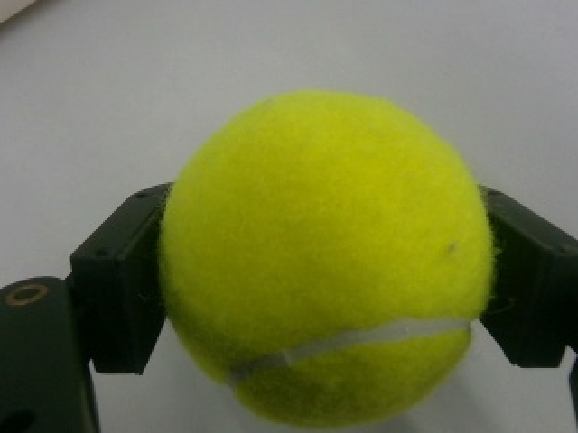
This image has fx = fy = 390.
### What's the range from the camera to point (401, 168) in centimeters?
7.0

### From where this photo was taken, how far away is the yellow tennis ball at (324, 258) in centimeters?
6.4

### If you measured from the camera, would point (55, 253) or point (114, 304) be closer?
point (114, 304)

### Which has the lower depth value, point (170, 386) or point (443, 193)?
point (443, 193)

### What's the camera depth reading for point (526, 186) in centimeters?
13.6

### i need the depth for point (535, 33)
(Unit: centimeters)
14.9

